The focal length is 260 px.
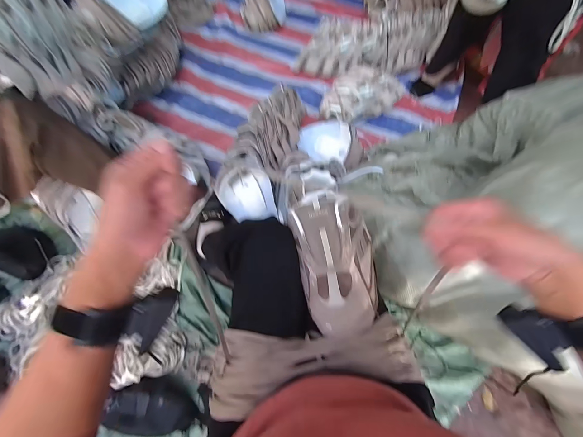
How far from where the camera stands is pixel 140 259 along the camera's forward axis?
25.1 cm

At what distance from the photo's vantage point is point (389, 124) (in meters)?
1.01

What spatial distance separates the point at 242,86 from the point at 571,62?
1391 millimetres

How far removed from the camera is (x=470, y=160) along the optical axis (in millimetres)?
840

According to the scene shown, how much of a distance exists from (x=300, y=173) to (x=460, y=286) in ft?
1.72

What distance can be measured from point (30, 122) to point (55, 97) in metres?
0.13

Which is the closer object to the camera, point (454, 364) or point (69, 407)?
point (69, 407)

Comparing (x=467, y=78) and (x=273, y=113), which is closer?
(x=273, y=113)

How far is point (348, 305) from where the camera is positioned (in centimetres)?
40.7

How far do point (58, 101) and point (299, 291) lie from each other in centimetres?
75.9

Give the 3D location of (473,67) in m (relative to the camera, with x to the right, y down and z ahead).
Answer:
(0.743, -0.615, 1.055)

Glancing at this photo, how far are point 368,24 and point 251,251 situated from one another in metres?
1.03

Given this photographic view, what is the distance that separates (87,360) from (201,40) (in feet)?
4.39

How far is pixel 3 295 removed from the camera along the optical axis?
30.94 inches

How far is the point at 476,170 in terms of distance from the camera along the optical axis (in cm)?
84.0

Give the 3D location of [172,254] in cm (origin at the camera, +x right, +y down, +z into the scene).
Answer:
(-37.7, 11.6, 82.0)

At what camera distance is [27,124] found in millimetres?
554

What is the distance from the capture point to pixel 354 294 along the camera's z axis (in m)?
0.42

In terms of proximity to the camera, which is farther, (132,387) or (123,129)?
(123,129)

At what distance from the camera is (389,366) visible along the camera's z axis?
39.0 cm

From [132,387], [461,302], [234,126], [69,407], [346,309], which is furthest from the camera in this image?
[234,126]

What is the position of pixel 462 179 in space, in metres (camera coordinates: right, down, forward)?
(0.542, -0.123, 0.821)

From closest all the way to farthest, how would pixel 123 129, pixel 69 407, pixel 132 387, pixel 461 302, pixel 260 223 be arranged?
pixel 69 407 < pixel 260 223 < pixel 461 302 < pixel 132 387 < pixel 123 129
